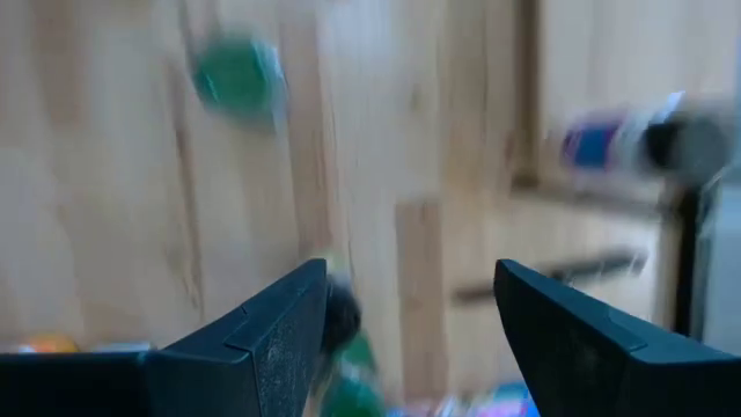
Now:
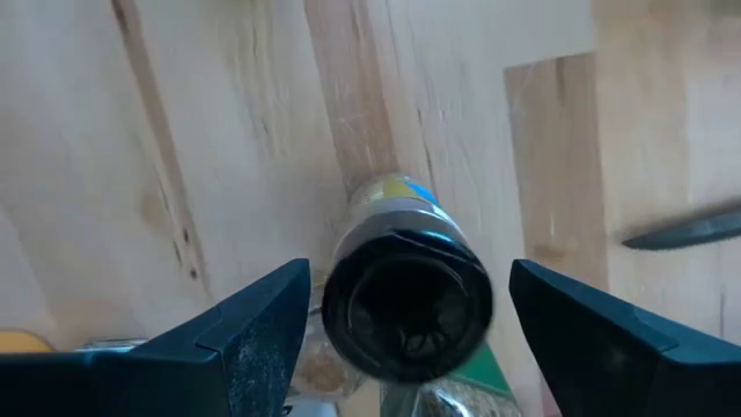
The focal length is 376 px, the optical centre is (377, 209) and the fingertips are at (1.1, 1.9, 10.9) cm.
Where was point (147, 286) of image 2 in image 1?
[159, 307]
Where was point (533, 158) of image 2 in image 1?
[406, 251]
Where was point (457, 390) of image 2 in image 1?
[354, 362]
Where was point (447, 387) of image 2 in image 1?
[348, 360]
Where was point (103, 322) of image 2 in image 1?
[119, 328]
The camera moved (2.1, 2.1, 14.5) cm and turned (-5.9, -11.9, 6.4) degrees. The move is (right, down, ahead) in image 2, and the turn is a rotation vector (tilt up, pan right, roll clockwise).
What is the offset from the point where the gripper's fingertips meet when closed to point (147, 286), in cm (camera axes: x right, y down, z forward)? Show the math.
Same point in image 1: (159, 307)
Lens distortion: small
Corrected for the turn = (159, 307) rotated by (5.9, 11.9, -6.4) degrees = (265, 277)
Disparity in x = 265 - 147 = 118 px
Pixels from centre = 265 - 377 = -112 px
Depth = (focal length * move right - pixels from centre * move ahead) / disparity = (376 * 2.1 - (-112) * 14.5) / 118 = (789.6 - (-1624)) / 118 = 2413.6 / 118 = 20.5 cm
Right of the camera = (x - centre x) * depth / focal length = (147 - 377) * 20.5 / 376 = -12.5 cm
Down from the camera = (y - centre y) * depth / focal length = (286 - 209) * 20.5 / 376 = 4.2 cm
From the fingertips = (right, down, depth) - fingertips = (-12.5, 4.2, 20.5) - (1.1, 1.9, 10.9) = (-13.6, 2.3, 9.6) cm
If I closed now, would that point be between the fingertips? no
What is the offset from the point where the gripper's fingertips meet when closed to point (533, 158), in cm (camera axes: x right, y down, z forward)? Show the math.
Same point in image 1: (406, 251)
Lens distortion: small
Corrected for the turn = (406, 251) rotated by (5.9, 11.9, -6.4) degrees = (489, 205)
Disparity in y = 205 - 158 = 47 px
Pixels from centre = 205 - 209 = -4 px
Depth = (focal length * move down - pixels from centre * move ahead) / disparity = (376 * 2.1 - (-4) * 14.5) / 47 = (789.6 - (-58)) / 47 = 847.6 / 47 = 18.0 cm
Right of the camera = (x - centre x) * depth / focal length = (533 - 377) * 18.0 / 376 = 7.5 cm
Down from the camera = (y - centre y) * depth / focal length = (158 - 209) * 18.0 / 376 = -2.4 cm
From the fingertips = (right, down, depth) - fingertips = (7.5, -2.4, 18.0) - (1.1, 1.9, 10.9) = (6.4, -4.3, 7.1) cm
If I closed now, would that point be between the fingertips? no
